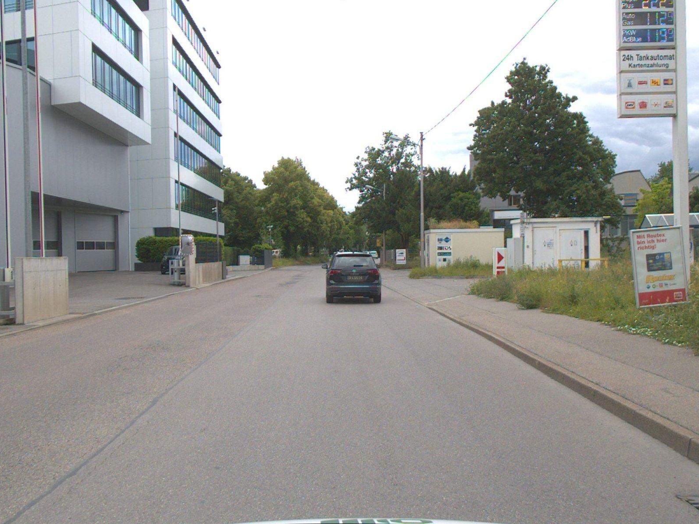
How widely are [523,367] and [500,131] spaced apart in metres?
42.4

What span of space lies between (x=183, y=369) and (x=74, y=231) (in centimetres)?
3605

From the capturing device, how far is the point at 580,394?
25.5ft

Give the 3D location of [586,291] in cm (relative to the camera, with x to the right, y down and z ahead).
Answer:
(521, 61, 1559)

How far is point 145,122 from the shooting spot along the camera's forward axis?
4536 centimetres

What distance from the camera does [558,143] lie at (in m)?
49.8

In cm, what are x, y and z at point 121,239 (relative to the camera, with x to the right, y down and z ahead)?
(-1519, -143, 4669)

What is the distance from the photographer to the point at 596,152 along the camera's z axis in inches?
2047

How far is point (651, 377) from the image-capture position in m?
7.93

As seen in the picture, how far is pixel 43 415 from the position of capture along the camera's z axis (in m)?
6.93

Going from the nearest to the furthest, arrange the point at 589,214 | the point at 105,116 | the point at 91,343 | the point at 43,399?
the point at 43,399, the point at 91,343, the point at 105,116, the point at 589,214

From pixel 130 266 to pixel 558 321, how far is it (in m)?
38.9

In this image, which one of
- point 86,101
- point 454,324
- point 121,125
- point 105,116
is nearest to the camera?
point 454,324

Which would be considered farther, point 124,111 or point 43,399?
point 124,111

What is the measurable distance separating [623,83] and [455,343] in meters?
7.46

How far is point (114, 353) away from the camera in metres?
11.3

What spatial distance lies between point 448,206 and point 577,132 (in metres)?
14.0

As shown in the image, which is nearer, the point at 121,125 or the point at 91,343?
the point at 91,343

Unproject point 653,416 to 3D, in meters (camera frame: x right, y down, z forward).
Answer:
(2.72, 1.32, 6.36)

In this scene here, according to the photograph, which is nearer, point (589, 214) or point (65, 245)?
point (65, 245)

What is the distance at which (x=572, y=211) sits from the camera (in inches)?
1942

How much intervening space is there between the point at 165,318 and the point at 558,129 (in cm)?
3811

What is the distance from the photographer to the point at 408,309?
19.4 metres
